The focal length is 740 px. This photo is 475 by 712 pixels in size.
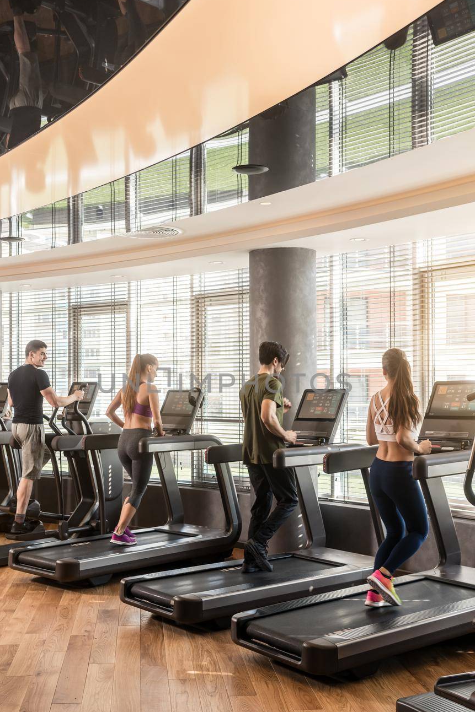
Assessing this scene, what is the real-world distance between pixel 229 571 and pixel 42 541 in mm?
1832

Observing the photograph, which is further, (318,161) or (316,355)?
(316,355)

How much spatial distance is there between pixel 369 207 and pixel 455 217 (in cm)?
59

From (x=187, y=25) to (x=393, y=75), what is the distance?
1.58 meters

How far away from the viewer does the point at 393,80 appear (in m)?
3.47

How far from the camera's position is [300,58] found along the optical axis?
244 centimetres

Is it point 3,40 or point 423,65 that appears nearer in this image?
point 3,40

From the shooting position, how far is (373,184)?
4.77 metres

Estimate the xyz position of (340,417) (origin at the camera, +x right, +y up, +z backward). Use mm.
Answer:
(776, -469, -5567)

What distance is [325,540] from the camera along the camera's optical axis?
577 centimetres

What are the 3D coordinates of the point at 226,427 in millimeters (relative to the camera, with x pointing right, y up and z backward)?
(-109, -707, -7226)

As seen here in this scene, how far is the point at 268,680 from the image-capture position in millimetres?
3611

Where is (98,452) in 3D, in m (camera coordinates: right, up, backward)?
(-1.22, -0.85, -6.45)

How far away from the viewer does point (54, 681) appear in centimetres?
356

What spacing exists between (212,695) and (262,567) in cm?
151

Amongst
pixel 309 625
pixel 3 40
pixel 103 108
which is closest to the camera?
pixel 3 40

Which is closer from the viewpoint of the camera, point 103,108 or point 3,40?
point 3,40

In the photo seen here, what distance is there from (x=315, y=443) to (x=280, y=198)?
1.71 m

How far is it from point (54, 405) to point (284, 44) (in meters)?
4.92

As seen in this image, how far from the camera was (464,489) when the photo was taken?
3.40 meters

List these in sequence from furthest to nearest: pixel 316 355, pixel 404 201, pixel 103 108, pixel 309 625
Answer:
pixel 316 355 > pixel 404 201 > pixel 309 625 > pixel 103 108

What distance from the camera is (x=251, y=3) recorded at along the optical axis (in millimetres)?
2046

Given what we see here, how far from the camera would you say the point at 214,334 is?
7.41m
